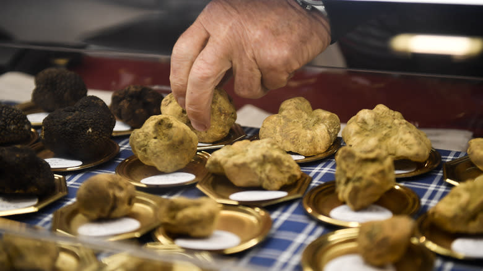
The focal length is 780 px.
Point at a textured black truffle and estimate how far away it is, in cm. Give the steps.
Pixel: (79, 129)
Edge pixels: (43, 141), (114, 117)
Apparent size = √((114 - 43)² + (141 - 117)²) = 75 px
True size ≈ 7.9 cm
Depth = focal length · true size / apparent size = 780 · 7.9 / 75 = 82.2 cm
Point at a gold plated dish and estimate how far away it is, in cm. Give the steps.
Pixel: (233, 224)
Edge pixels: (154, 237), (270, 223)
Apparent size = √((270 - 154)² + (237 - 223)²) = 117 px
True size ≈ 10.0 cm
Depth = focal length · true size / apparent size = 780 · 10.0 / 117 = 66.7 cm
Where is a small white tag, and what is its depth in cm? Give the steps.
Pixel: (210, 241)
Edge pixels: (174, 243), (239, 239)
Apparent size = √((239 - 174)² + (243 - 239)²) = 65 px
True size ≈ 5.3 cm
Depth = focal length · true size / apparent size = 780 · 5.3 / 65 = 63.6 cm
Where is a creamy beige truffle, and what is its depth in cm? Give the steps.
Pixel: (254, 164)
Edge pixels: (208, 158), (300, 171)
Apparent size = √((300 - 208)² + (171 - 158)²) = 93 px
True size ≈ 8.7 cm
Depth = focal length · true size / apparent size = 780 · 8.7 / 93 = 73.0 cm
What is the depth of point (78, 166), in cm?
79.9
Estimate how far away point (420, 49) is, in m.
0.793
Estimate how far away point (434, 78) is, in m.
0.823
